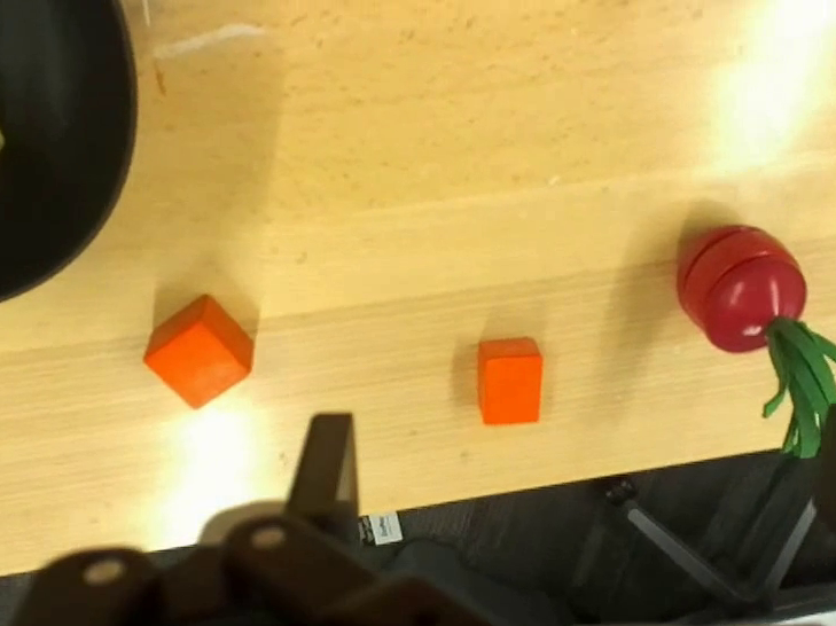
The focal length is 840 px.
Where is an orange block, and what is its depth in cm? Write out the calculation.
Location: (200, 347)
Endpoints: (168, 319), (231, 385)
Apparent span = sqrt((231 - 168)**2 + (385 - 319)**2) = 91 px
Actual span ~ 4.1 cm
Depth = focal length * actual span / apparent span = 840 * 4.1 / 91 = 37.8 cm
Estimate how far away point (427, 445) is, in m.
0.442
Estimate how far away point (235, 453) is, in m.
0.432
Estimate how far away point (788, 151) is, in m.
0.385
